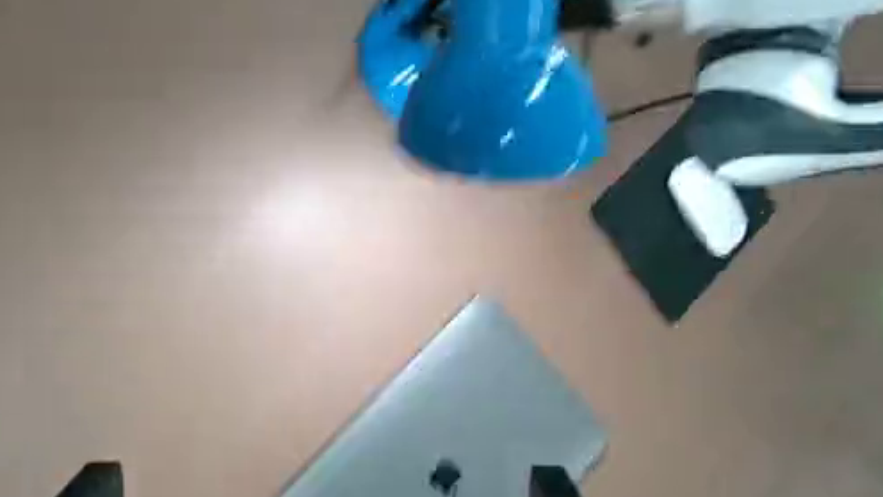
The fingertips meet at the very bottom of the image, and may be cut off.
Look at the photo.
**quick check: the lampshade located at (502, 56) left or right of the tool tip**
right

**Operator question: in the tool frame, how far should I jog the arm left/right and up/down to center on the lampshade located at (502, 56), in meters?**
right by 0.072; up by 0.124

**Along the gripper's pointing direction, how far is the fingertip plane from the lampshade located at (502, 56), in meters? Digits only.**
0.208

